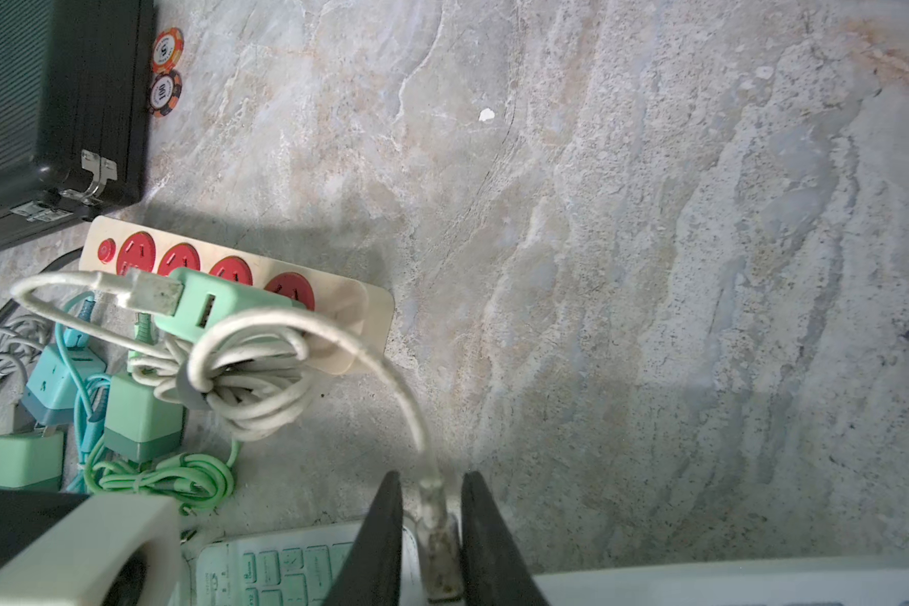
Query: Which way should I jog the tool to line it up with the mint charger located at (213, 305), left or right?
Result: Should be left.
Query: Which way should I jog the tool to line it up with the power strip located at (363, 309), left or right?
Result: Should be left.
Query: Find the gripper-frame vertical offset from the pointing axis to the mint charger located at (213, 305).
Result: Shift 2.2cm up.
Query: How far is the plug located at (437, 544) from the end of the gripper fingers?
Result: Something like 1.8cm.
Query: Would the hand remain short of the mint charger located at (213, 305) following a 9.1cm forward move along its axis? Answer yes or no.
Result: No.
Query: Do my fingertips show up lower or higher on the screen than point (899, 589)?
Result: In the picture, the fingertips appear higher than point (899, 589).
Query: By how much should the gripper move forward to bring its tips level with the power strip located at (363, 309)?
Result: That'd be 8.9cm.
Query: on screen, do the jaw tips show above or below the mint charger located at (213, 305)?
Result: In the picture, the jaw tips are below the mint charger located at (213, 305).
